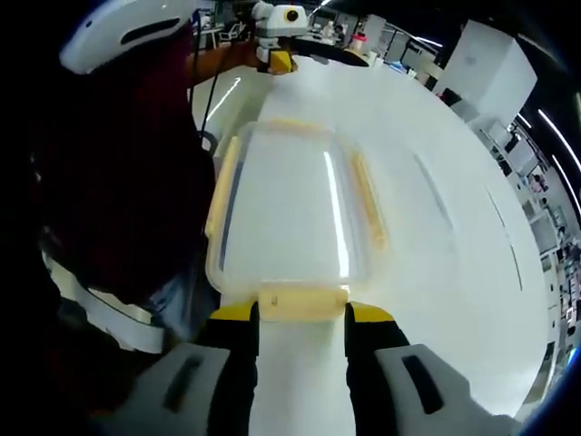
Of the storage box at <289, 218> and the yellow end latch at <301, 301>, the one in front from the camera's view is the yellow end latch.
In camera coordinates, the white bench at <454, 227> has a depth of 21.9 centimeters.
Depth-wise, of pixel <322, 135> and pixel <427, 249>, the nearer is pixel <427, 249>.
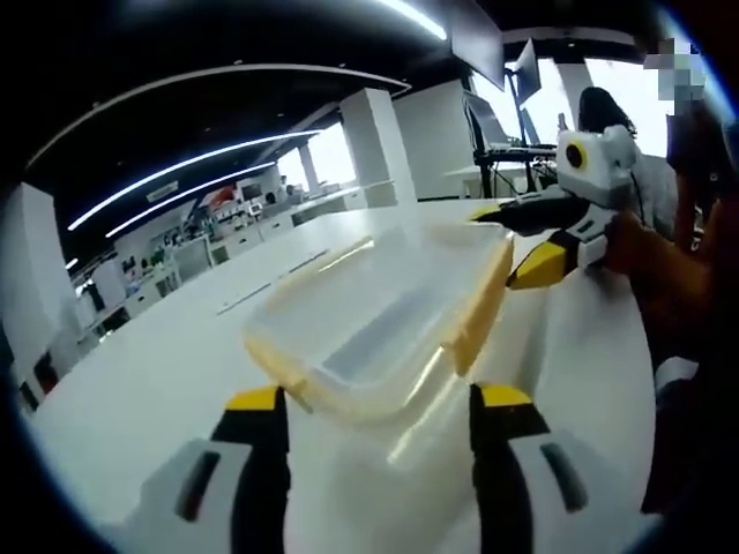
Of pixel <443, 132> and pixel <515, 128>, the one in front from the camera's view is pixel <515, 128>.
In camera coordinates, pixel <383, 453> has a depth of 12.2 centimeters.
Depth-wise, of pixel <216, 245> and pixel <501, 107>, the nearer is pixel <216, 245>.
